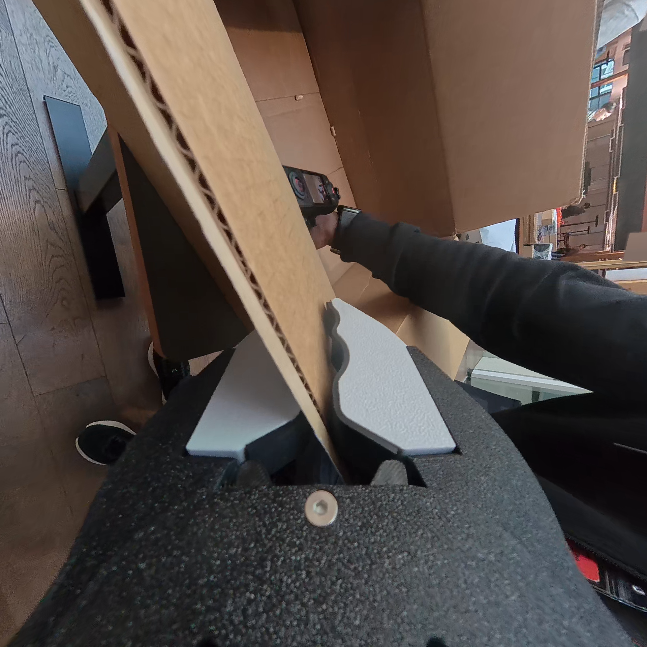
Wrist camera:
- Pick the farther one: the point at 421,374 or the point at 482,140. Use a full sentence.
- Between the point at 421,374 and the point at 482,140, the greater distance from the camera belongs to the point at 482,140.
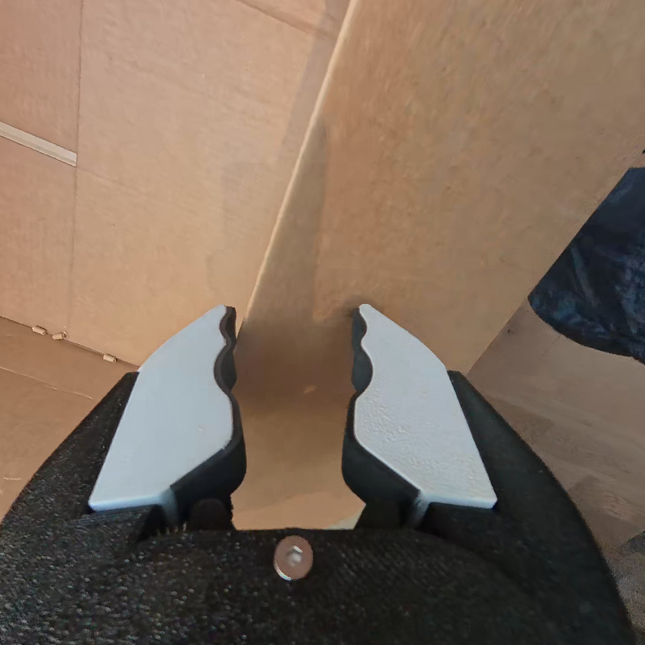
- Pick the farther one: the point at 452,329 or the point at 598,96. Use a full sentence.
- Between the point at 452,329 and the point at 598,96, the greater distance from the camera belongs to the point at 452,329.
